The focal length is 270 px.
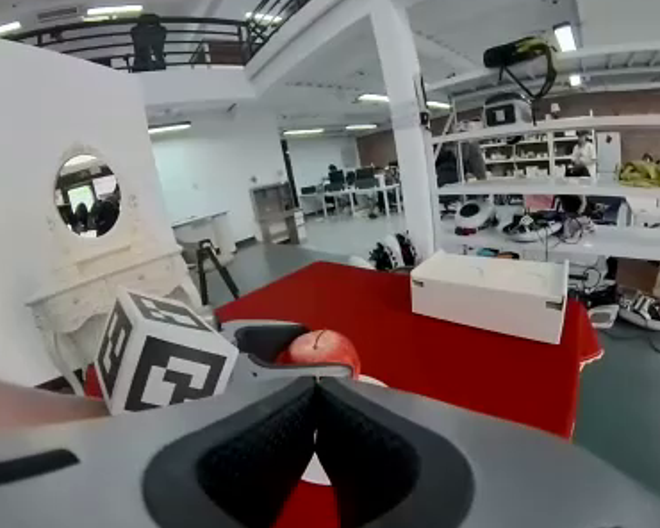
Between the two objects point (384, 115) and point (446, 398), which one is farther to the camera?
point (384, 115)

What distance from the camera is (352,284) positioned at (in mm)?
663

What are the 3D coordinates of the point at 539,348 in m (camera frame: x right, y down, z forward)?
(0.295, 0.121, 0.320)

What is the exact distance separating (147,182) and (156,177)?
76mm

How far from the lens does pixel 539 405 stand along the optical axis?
24.3 cm

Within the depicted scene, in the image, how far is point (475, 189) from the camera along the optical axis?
185.6cm

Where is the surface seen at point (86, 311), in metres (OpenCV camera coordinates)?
(-1.353, 0.277, 1.191)

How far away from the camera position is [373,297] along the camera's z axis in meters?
0.579

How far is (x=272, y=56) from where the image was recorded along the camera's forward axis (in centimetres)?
274.1

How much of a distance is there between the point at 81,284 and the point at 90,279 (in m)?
0.059

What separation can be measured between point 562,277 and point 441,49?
424.9 centimetres

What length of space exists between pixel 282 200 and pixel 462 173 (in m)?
3.559

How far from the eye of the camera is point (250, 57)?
3.428 meters

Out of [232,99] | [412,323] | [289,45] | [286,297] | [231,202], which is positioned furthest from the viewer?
[231,202]

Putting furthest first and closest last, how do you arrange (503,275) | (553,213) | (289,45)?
(289,45)
(553,213)
(503,275)

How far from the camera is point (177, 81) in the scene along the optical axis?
2769 mm

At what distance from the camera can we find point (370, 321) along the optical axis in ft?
1.618

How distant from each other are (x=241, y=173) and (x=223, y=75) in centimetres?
184.6

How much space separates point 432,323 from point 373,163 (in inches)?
238.33

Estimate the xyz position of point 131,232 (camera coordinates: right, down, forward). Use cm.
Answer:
(-136.1, -20.5, 159.2)

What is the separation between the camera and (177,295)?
1.632m

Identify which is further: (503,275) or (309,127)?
(309,127)

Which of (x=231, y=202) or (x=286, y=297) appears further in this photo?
(x=231, y=202)
